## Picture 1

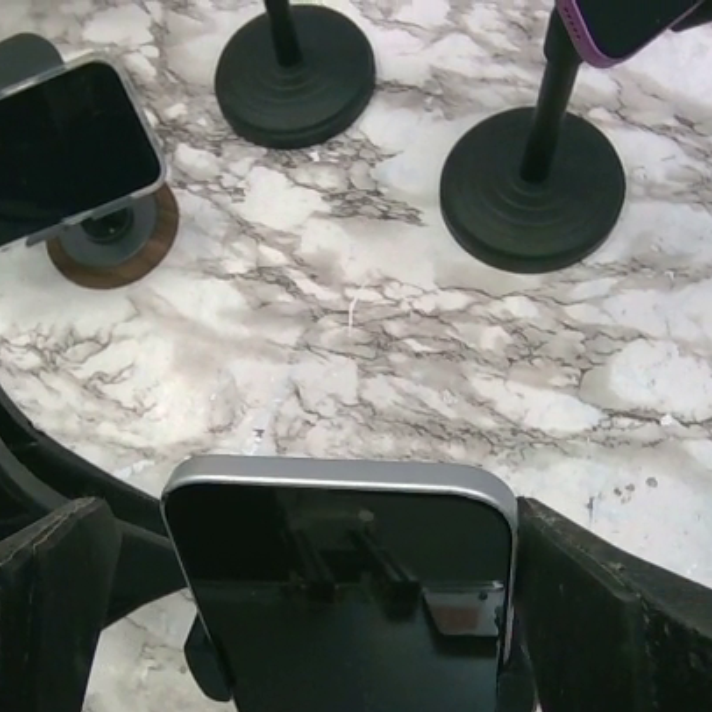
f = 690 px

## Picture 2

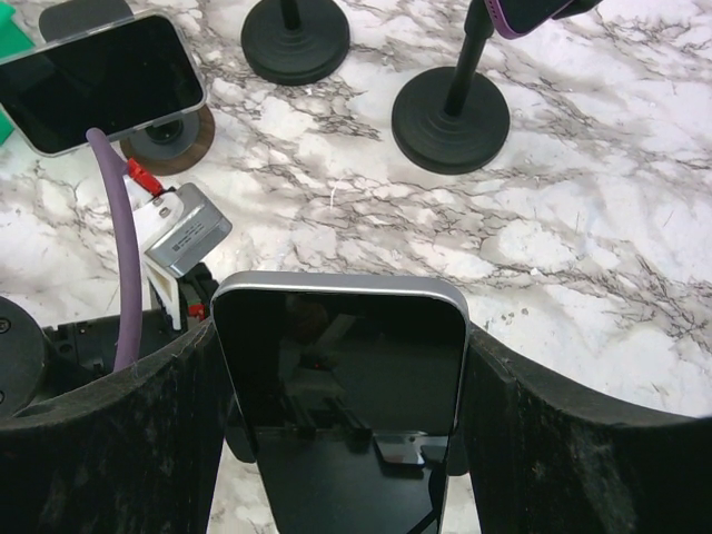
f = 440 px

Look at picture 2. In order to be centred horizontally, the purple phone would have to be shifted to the left.
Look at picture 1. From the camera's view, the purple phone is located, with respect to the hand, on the right.
